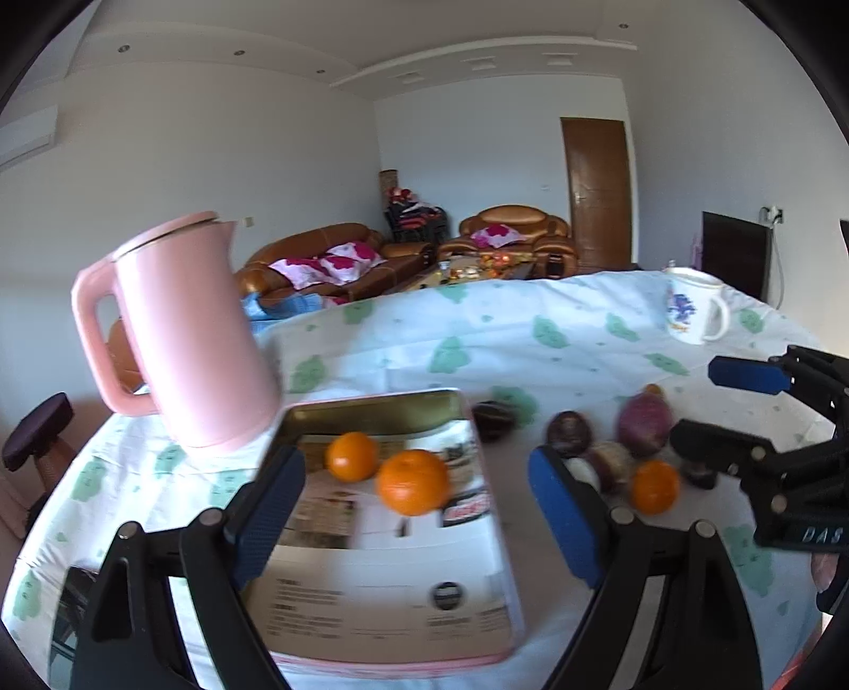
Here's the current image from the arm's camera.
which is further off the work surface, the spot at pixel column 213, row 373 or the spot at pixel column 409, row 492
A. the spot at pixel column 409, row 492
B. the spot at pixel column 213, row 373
B
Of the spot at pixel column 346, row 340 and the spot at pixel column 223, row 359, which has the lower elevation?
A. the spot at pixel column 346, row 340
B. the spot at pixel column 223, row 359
A
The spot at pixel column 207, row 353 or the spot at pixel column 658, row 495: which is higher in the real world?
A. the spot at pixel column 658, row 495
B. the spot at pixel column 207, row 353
B
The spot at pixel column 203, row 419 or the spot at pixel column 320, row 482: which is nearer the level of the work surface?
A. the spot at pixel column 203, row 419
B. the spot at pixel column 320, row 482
B
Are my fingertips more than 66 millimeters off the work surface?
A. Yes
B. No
A
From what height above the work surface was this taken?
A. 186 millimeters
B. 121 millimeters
A
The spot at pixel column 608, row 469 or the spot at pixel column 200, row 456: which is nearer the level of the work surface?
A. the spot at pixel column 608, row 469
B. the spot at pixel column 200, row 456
B
